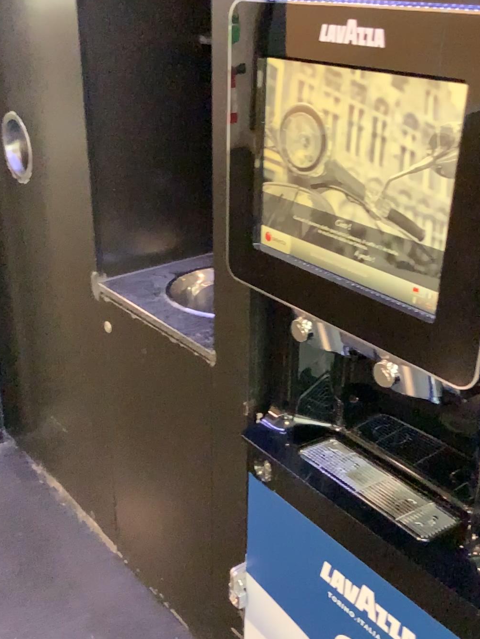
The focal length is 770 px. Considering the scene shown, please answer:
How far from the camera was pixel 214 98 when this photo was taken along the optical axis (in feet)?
4.63

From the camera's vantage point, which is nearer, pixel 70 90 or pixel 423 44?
pixel 423 44

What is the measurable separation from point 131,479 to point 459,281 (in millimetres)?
1346

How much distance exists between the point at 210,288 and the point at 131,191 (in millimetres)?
388

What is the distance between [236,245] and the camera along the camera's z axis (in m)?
1.29

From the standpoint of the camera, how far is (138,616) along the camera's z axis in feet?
6.59

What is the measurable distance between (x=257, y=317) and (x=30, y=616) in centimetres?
110

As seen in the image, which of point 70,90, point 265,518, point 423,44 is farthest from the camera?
point 70,90

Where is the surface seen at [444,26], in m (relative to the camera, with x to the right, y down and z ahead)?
(0.22, -0.31, 0.81)

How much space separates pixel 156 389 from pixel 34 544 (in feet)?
2.57

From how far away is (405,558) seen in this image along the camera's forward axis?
1.13 metres

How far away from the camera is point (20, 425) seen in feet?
8.76

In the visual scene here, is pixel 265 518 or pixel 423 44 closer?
pixel 423 44

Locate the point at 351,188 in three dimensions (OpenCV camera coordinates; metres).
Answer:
(0.15, -0.17, 1.02)

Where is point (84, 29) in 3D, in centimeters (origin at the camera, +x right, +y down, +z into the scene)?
(-34, -64, 167)

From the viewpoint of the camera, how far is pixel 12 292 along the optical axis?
2399 millimetres

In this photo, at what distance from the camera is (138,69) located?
69.2 inches

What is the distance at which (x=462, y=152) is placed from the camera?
0.84m

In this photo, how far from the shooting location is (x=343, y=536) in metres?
1.28

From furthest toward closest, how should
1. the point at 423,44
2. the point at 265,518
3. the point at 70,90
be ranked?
the point at 70,90
the point at 265,518
the point at 423,44

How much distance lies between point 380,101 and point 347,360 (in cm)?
41

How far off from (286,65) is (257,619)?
111 cm

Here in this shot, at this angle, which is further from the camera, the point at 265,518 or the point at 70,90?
the point at 70,90
